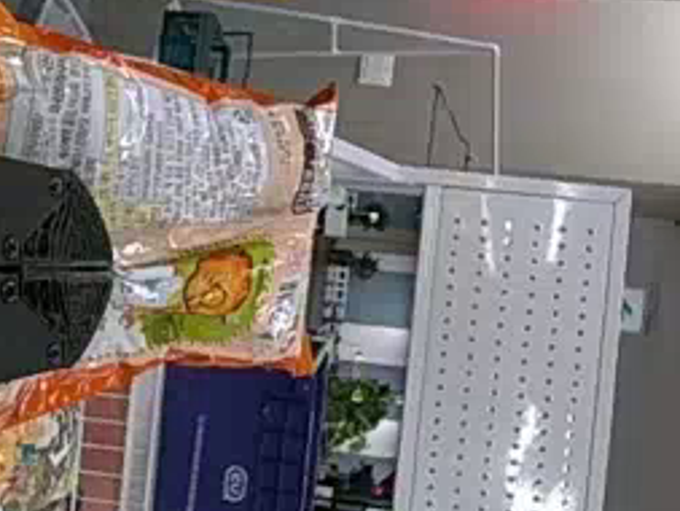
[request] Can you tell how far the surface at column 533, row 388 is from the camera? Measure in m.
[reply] Maybe 0.556 m.
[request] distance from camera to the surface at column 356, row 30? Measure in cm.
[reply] Somewhere near 220.0 cm.
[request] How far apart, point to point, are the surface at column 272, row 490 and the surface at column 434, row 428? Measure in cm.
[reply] About 73.8 cm.
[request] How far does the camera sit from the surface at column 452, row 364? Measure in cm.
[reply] 55.8 cm, roughly.
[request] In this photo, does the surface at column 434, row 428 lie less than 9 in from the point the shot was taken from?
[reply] no
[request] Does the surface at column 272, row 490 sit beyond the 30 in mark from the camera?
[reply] yes
